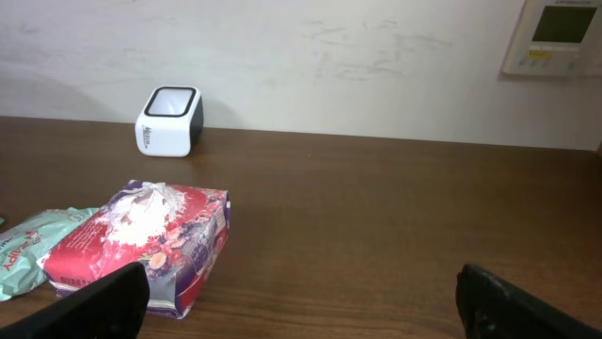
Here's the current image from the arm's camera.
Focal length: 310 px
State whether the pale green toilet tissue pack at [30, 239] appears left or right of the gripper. left
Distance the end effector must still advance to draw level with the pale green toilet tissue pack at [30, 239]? 16.1 cm
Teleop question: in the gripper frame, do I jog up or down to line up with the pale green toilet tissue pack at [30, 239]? down
